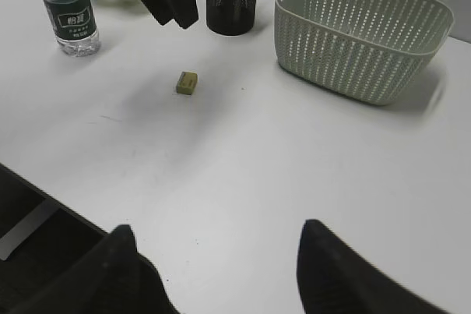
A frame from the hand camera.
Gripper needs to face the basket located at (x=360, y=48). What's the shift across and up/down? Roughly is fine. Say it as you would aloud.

Seven inches to the right, one inch up

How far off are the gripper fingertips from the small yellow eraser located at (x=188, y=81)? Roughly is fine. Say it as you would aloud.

Sixteen inches

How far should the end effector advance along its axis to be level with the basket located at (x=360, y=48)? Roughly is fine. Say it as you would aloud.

Fourteen inches

